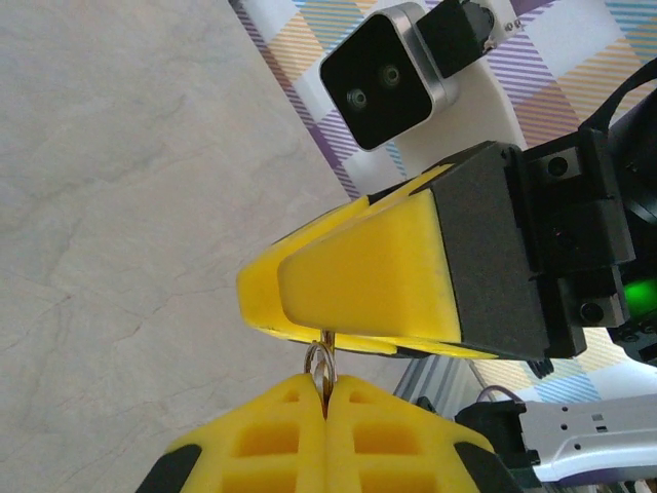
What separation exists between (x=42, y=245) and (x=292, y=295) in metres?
0.28

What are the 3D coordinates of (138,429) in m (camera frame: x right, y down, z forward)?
(-0.131, 0.129, 0.283)

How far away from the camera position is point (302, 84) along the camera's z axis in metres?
0.75

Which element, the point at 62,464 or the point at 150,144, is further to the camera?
the point at 150,144

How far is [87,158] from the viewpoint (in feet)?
1.16

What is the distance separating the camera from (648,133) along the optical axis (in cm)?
15.5

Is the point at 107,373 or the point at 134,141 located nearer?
the point at 107,373

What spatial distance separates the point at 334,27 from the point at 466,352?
2.357 ft

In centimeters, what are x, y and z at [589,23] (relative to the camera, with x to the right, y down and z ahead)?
(34.8, -29.3, 52.0)

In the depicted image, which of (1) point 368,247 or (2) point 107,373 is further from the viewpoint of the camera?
(2) point 107,373

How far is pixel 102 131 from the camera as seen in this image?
0.38 metres

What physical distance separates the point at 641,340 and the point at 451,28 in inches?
6.77

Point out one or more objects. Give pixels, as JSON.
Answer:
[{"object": "key", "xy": [319, 359]}]

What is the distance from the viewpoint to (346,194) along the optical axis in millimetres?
686

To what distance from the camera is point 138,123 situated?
0.41 metres

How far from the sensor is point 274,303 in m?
0.11

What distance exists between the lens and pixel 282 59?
0.75 metres

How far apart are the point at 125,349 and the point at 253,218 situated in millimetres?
220
